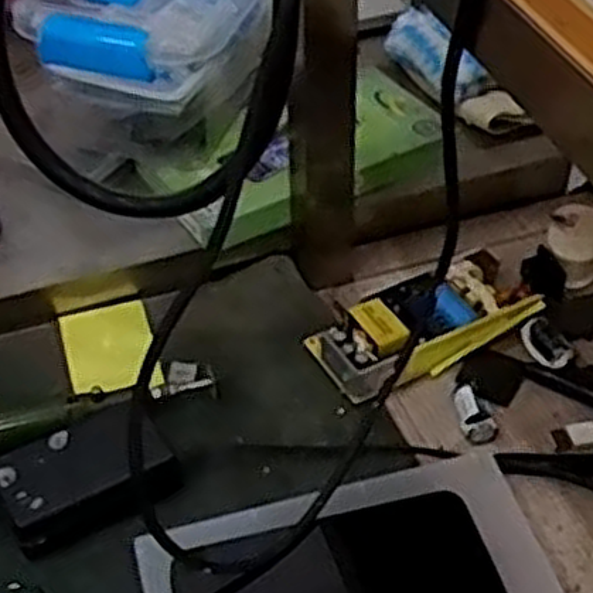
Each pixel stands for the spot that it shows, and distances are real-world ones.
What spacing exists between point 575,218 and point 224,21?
0.238 metres

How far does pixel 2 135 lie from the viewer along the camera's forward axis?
25.77 inches

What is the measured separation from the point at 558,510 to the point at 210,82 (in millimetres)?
320

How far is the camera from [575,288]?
2.015 feet

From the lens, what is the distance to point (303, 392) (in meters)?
0.561

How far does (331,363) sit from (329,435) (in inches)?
1.74

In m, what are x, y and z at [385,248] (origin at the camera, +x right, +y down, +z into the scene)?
(0.058, -0.031, 0.648)

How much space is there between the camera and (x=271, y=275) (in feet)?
2.025

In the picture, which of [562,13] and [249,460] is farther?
[249,460]

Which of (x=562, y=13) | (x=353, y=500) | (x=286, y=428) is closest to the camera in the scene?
(x=562, y=13)

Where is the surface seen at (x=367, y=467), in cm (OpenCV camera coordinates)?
(3.7, 8.9, 50.9)

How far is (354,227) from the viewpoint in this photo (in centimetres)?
62.1

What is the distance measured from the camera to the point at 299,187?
60.7cm

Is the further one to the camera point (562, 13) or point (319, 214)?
point (319, 214)

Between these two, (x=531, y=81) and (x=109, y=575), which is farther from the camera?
(x=531, y=81)

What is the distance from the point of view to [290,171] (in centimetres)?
60.9

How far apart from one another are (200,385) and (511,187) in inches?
10.05

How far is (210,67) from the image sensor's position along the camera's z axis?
59.3cm

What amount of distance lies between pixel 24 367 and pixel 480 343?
10.74 inches

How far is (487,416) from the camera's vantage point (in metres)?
0.531

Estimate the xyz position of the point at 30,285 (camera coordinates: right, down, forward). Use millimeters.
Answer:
(-158, -7, 588)

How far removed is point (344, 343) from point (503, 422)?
9.8cm

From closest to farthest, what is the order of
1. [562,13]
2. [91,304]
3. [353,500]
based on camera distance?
[562,13] < [353,500] < [91,304]
